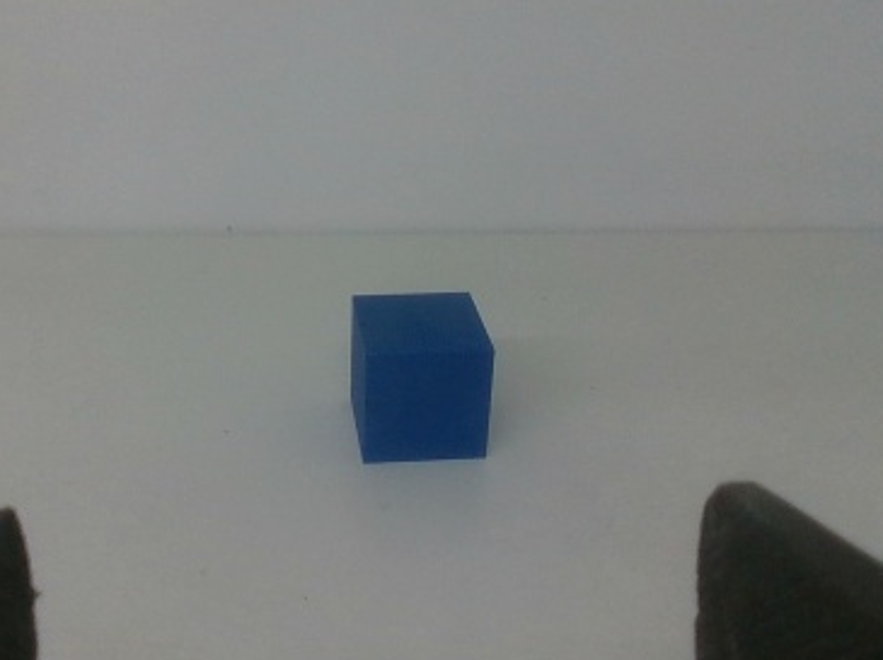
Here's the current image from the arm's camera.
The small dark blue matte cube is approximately 5cm in width.
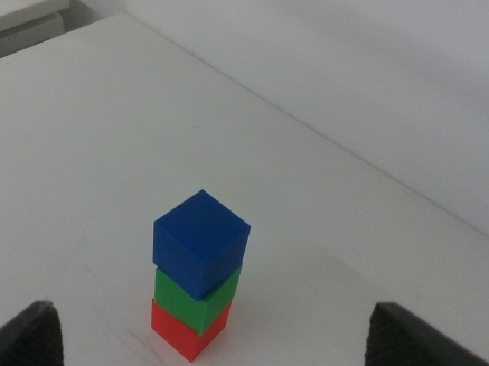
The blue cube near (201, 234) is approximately 7cm in width.
